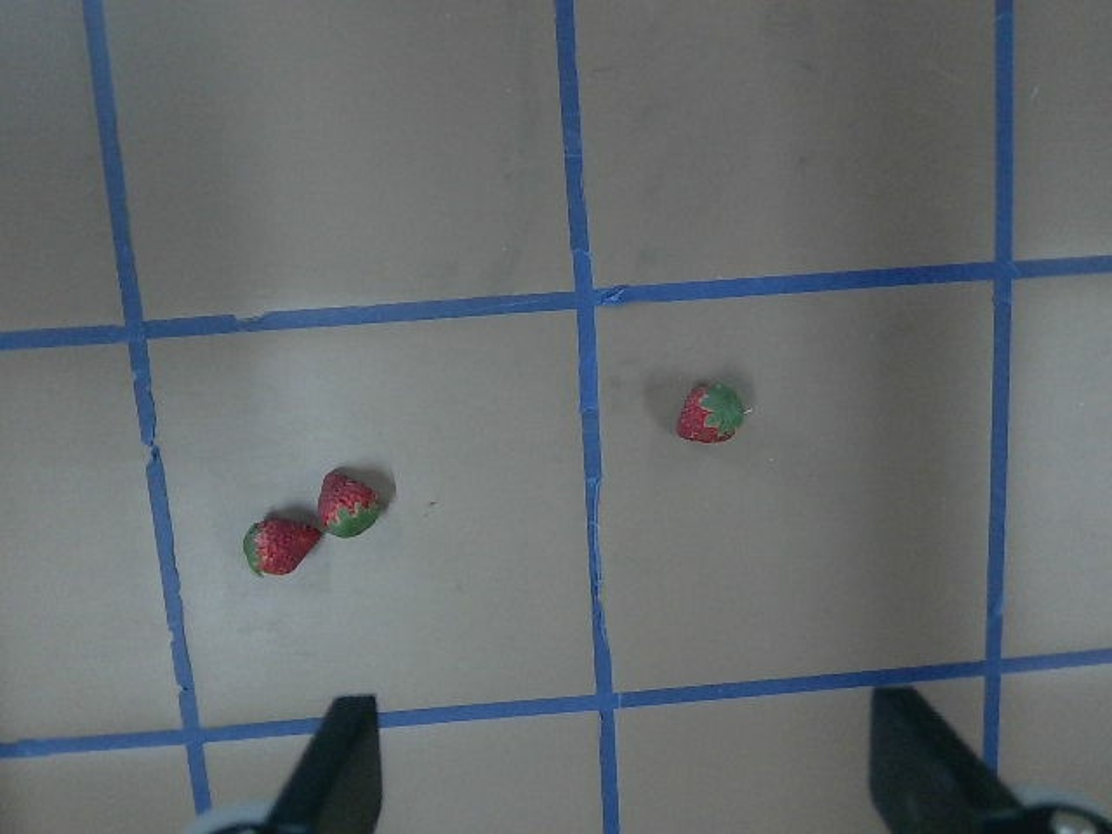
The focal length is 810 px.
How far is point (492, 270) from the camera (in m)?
0.438
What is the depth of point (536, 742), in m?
0.483
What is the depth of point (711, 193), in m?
0.438
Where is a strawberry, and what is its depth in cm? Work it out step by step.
Pixel: (275, 542)
Opposite edges: (244, 546), (313, 546)
Span in the image = 313 - 244 = 69 px
Physical span: about 3.6 cm
Distance = focal length * physical span / span in the image = 810 * 3.6 / 69 = 42.3 cm
